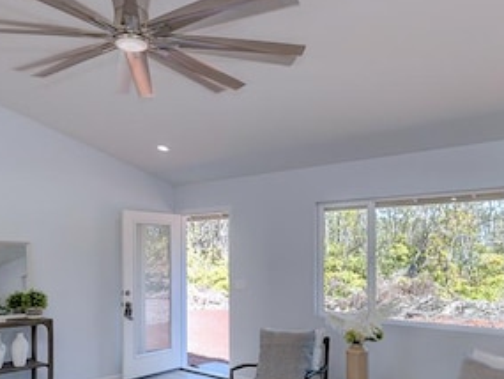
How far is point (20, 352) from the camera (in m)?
4.68
